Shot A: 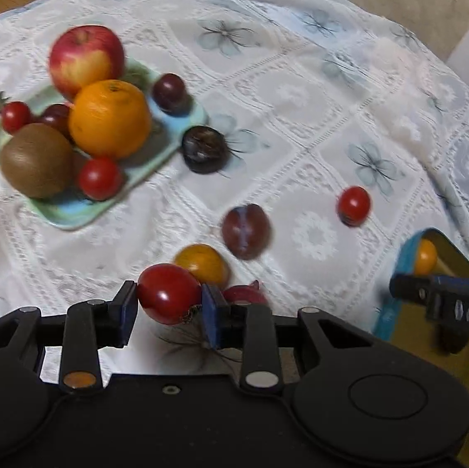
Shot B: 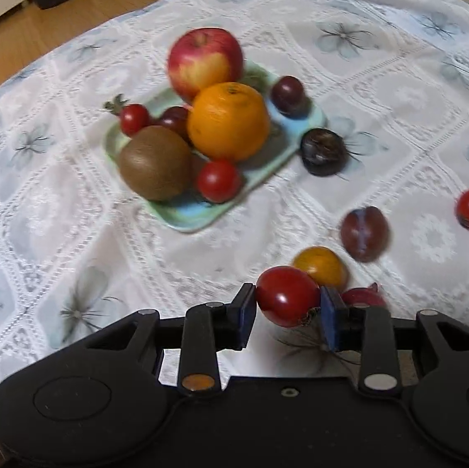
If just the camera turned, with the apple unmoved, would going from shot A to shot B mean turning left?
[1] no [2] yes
2
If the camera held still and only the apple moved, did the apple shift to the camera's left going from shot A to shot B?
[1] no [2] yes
1
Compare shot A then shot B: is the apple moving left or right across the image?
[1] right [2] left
1
